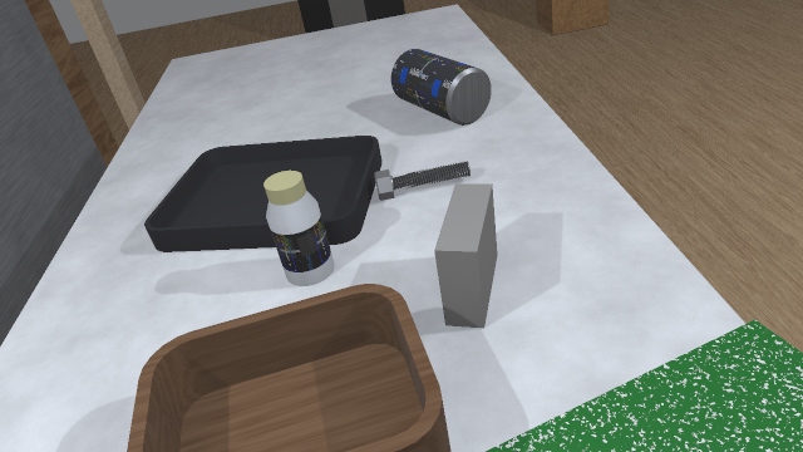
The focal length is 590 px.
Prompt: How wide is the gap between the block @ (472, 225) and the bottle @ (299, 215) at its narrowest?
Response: 0.106 metres

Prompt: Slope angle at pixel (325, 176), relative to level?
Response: 0°

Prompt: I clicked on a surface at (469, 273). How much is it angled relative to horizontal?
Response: 90°

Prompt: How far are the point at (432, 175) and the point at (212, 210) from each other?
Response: 0.228 metres

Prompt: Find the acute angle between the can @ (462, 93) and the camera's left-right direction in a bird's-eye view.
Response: 56°

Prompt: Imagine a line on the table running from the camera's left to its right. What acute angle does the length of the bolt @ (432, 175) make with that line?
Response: 7°

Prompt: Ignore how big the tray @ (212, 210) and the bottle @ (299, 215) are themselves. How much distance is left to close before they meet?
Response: 0.013 metres

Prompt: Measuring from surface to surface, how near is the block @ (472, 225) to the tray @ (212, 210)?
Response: 0.103 metres

